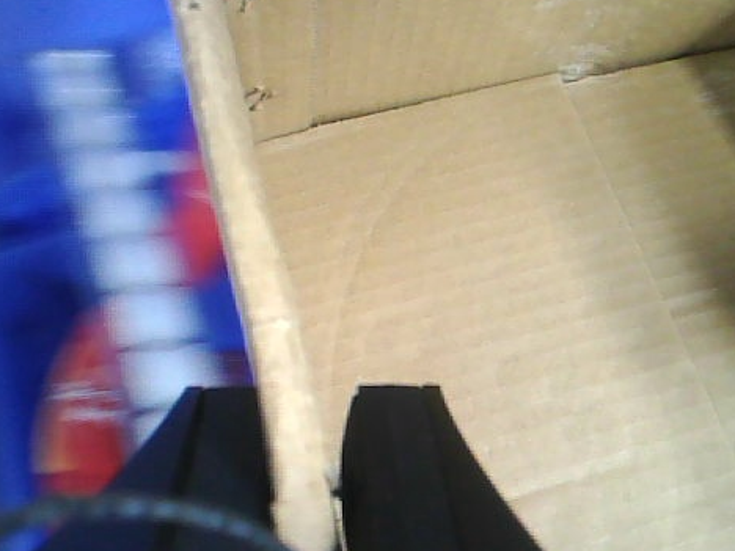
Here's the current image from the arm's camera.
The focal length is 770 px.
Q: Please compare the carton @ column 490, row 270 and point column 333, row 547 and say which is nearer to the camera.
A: Point column 333, row 547
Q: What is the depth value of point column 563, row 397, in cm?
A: About 29.6 centimetres
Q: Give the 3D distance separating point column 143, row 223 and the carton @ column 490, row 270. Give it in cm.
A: About 21.4 centimetres
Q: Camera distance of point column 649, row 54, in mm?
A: About 359 millimetres
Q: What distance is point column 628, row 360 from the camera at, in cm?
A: About 30.7 centimetres
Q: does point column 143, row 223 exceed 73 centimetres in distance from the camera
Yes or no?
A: No
